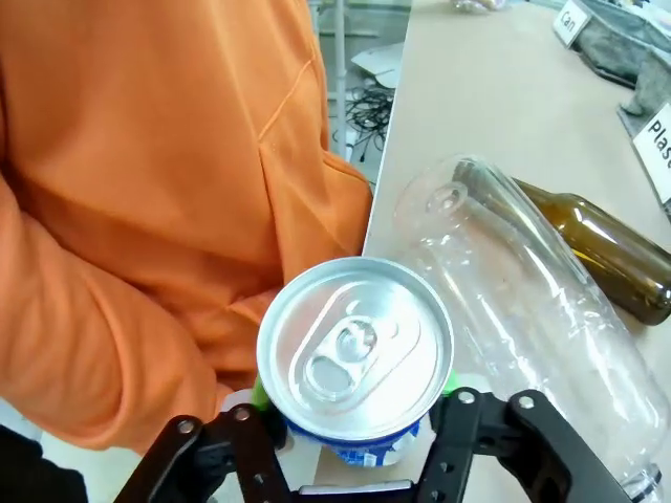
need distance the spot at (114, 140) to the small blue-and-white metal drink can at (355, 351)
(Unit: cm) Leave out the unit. 15.0
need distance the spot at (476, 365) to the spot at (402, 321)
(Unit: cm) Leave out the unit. 13.8
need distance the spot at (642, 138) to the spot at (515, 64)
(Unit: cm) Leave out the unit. 21.5
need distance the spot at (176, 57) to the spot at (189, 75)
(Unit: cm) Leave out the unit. 1.1
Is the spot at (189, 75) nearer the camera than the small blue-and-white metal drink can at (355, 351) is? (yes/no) no
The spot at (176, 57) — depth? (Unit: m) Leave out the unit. 0.146
